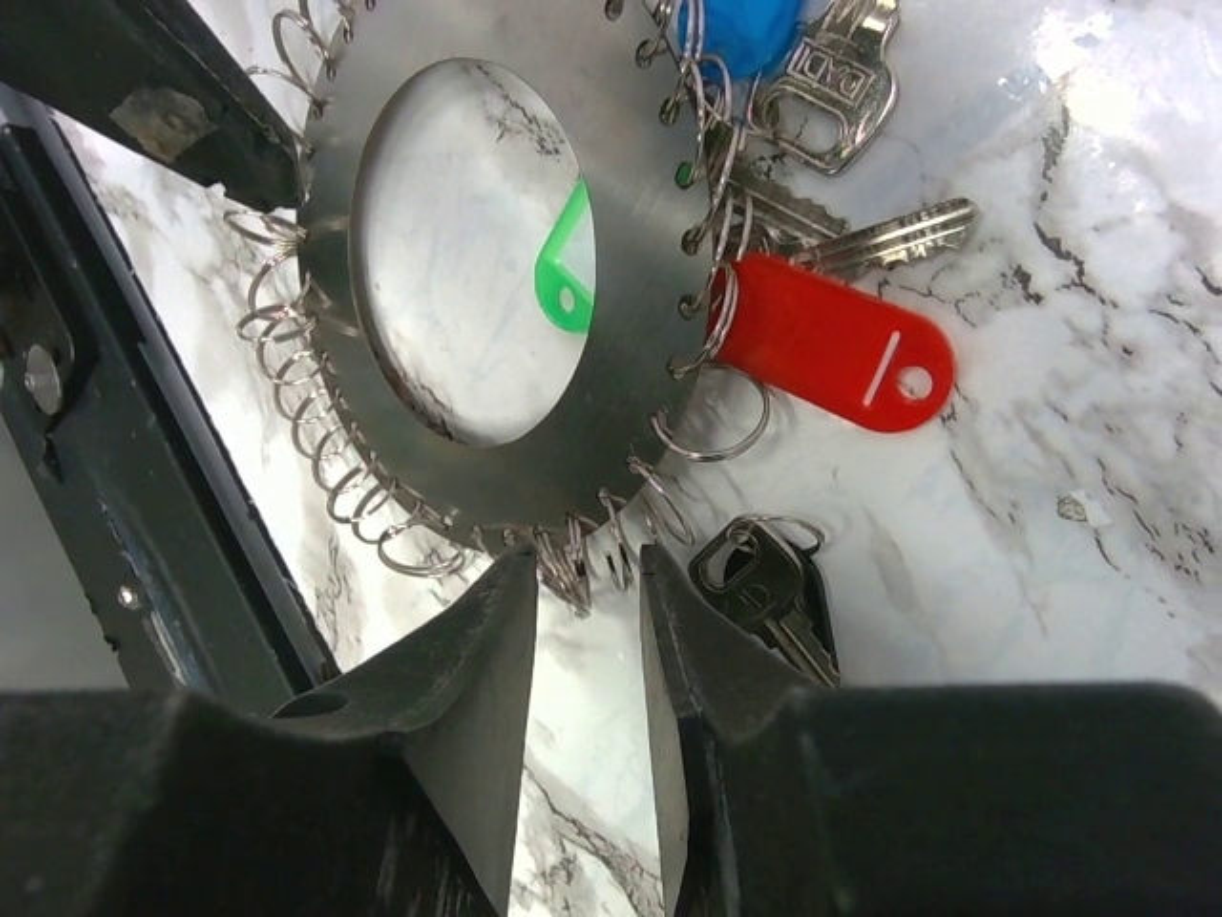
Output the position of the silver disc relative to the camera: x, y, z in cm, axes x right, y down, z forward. [-2.2, 0.6, 17.8]
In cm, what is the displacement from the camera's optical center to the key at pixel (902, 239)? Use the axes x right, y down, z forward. [4.9, -3.8, 12.8]
